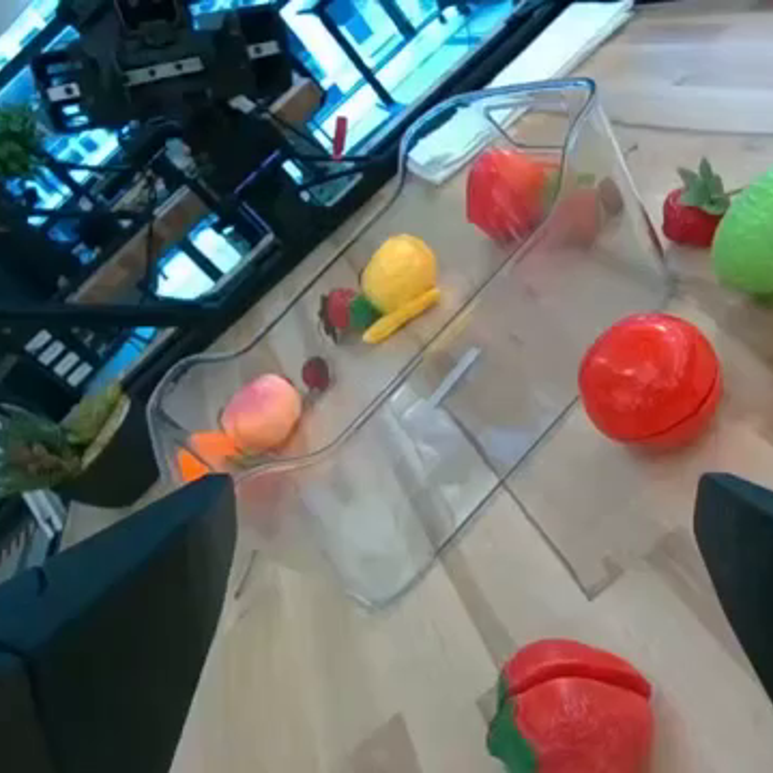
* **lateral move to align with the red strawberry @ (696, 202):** Right 120 millimeters
